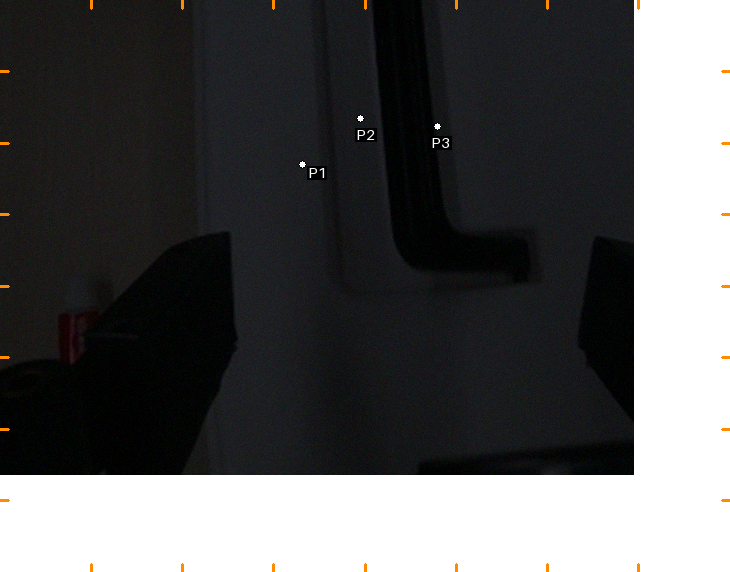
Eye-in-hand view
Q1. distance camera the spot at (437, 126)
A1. 14.9 cm

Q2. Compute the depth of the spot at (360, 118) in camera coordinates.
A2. 15.3 cm

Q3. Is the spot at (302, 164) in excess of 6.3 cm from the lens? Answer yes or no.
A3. yes

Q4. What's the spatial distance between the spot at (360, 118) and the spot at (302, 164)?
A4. 2.3 cm

